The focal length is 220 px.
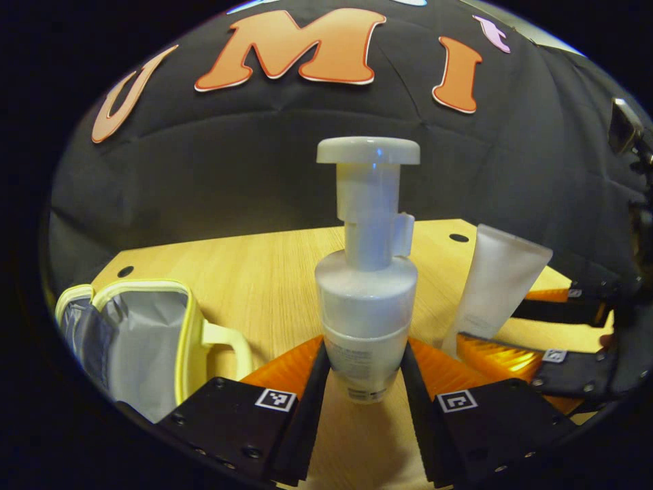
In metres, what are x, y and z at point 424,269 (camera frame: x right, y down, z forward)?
(0.186, 0.055, 0.384)

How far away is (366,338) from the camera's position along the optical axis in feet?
0.283

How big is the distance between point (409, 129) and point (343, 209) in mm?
498

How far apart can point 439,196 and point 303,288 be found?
0.497 m

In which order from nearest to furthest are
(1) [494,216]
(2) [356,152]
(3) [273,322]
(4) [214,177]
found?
(2) [356,152], (3) [273,322], (4) [214,177], (1) [494,216]

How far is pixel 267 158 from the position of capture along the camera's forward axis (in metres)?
0.425

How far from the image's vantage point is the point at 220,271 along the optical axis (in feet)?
1.340

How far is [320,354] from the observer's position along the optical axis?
11.7 cm

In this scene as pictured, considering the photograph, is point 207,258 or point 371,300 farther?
point 207,258

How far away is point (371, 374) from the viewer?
0.100 m

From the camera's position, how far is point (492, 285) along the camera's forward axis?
12.1 centimetres

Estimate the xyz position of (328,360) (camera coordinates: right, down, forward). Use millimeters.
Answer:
(-2, 80, 117)

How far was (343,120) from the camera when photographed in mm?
400

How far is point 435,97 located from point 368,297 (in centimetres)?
59.1

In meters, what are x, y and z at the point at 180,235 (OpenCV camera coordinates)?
(-0.394, -0.031, 0.487)

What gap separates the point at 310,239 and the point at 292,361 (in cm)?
41.8

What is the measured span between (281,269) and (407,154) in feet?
1.218

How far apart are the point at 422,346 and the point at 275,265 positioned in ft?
1.155

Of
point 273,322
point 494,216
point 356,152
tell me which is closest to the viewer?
point 356,152

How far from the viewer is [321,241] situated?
0.509 meters

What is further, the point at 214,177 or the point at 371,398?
the point at 214,177

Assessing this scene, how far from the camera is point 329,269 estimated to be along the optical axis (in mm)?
92

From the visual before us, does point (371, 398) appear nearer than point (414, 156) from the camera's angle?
No
